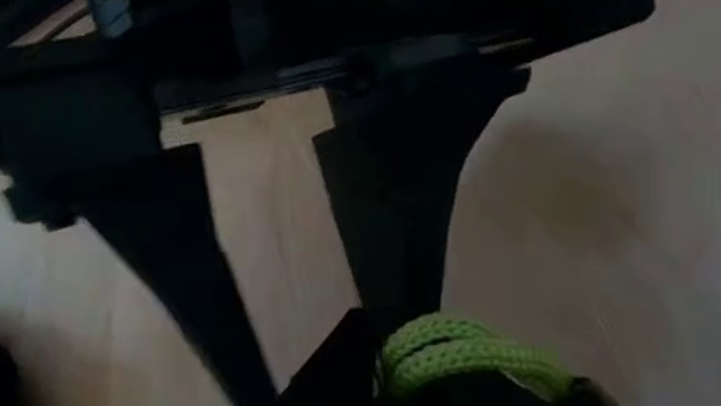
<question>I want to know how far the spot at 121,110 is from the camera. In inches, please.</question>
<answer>3.7</answer>
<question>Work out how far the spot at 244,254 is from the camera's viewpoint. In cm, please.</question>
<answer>21.1</answer>
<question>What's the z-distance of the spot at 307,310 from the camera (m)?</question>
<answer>0.187</answer>
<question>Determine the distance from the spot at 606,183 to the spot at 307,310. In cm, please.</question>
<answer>10.2</answer>
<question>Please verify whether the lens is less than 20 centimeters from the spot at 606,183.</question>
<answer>yep</answer>
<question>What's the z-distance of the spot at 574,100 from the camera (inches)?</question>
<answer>7.3</answer>
